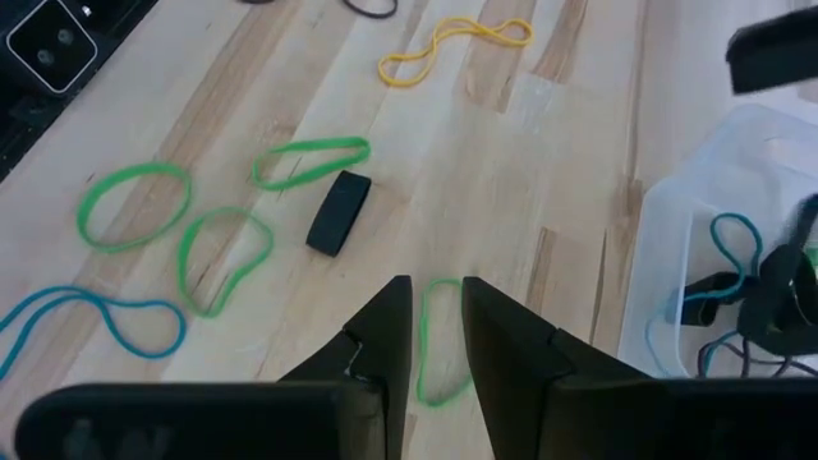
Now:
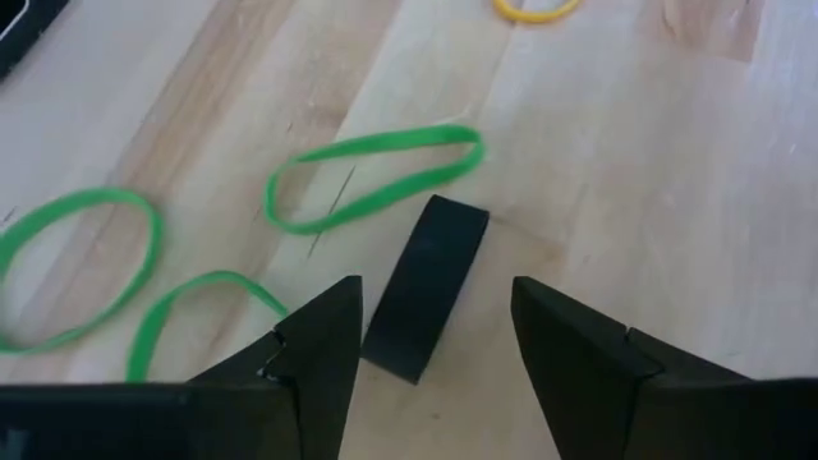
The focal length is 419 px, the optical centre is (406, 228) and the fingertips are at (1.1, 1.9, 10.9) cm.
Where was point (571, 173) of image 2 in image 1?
[414, 162]
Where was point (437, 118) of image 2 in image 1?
[346, 133]
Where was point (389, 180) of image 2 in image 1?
[321, 163]
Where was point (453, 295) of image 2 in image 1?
[354, 217]
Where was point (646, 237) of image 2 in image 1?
[449, 194]
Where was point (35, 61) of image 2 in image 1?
[94, 88]
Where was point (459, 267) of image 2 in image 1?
[355, 202]
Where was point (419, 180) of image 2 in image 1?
[336, 164]
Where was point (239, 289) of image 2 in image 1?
[239, 217]
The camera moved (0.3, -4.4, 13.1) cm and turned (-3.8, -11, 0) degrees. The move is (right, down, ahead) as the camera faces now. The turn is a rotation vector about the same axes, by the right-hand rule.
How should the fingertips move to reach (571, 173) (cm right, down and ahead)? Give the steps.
Match in image 1: (414, 162)
Lens distortion: small
Without the rotation = (414, 162) rotated by (3.8, 11, 0) degrees = (496, 131)
Shift in x = 496 − 571 = -75 px
Pixels from centre = 496 − 406 = 90 px
Depth = (focal length × move right − pixels from centre × move ahead) / shift = (419 × 0.3 − 90 × 13.1) / (-75) = (125.7 − 1179) / (-75) = -1053.3 / (-75) = 14.0 cm
Right of the camera = (x − centre x) × depth / focal length = (571 − 406) × 14.0 / 419 = 5.5 cm
Down from the camera = (y − centre y) × depth / focal length = (173 − 228) × 14.0 / 419 = -1.8 cm
From the fingertips = (right, down, depth) − fingertips = (5.5, -1.8, 14.0) − (1.1, 1.9, 10.9) = (4.4, -3.7, 3.1) cm
Between the fingers? no
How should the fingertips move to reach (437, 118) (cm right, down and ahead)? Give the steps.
Match in image 1: (346, 133)
Lens distortion: small
Without the rotation = (346, 133) rotated by (3.8, 11, 0) degrees = (427, 104)
Shift in y = 104 − 118 = -14 px
Pixels from centre = 104 − 228 = -124 px
Depth = (focal length × move down − pixels from centre × move ahead) / shift = (419 × (-4.4) − (-124) × 13.1) / (-14) = (-1843.6 − (-1624.4)) / (-14) = -219.2 / (-14) = 15.7 cm
Right of the camera = (x − centre x) × depth / focal length = (437 − 406) × 15.7 / 419 = 1.2 cm
Down from the camera = (y − centre y) × depth / focal length = (118 − 228) × 15.7 / 419 = -4.1 cm
From the fingertips = (right, down, depth) − fingertips = (1.2, -4.1, 15.7) − (1.1, 1.9, 10.9) = (0.1, -6.0, 4.8) cm
Between the fingers? no
